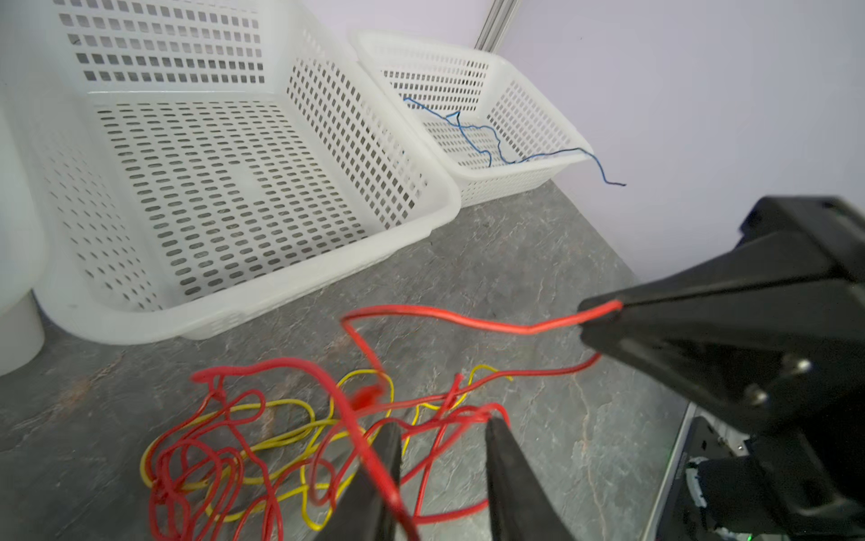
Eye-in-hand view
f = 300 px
Question: Test item: indicate whether the white basket seen at (229, 171) is located left or right of the gripper.
Answer: left

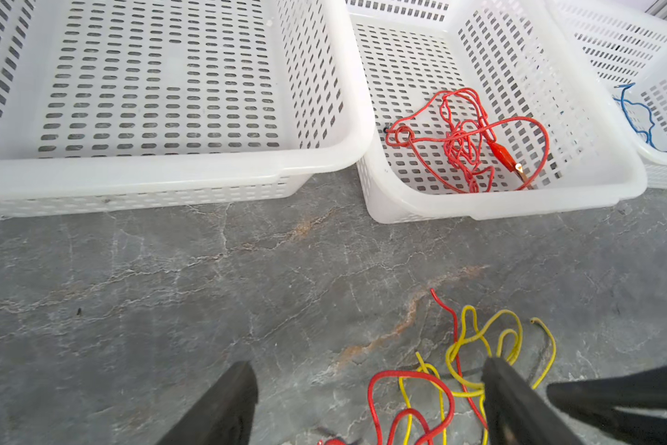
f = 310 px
Question: Test item: indicate whether the white basket seen at (116, 52) is located left or right of the gripper.
Answer: left

